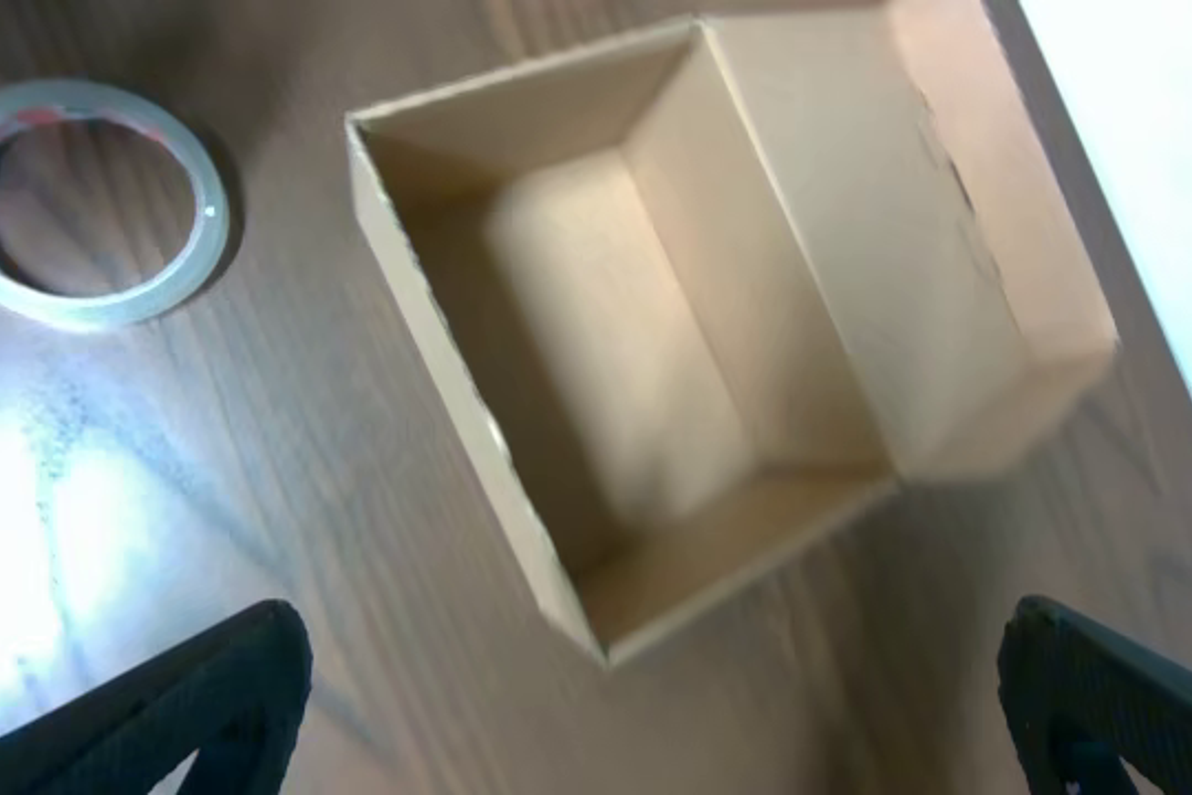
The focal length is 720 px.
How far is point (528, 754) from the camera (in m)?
0.31
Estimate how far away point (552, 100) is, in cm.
26.5
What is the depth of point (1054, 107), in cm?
46.6
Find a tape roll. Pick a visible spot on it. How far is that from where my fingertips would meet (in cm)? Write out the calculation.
Where the fingertips would meet: at (645, 657), depth ~ 9.5 cm
Tape roll: at (38, 102), depth ~ 27.7 cm
Ahead = object depth - fingertip depth = 27.7 - 9.5 = 18.2 cm
Right of the fingertips ~ -23.7 cm
Down from the fingertips ~ -14.9 cm
Distance = sqrt(ahead**2 + right**2 + down**2) = sqrt(18.2**2 + (-23.7)**2 + (-14.9)**2) = 33.4 cm
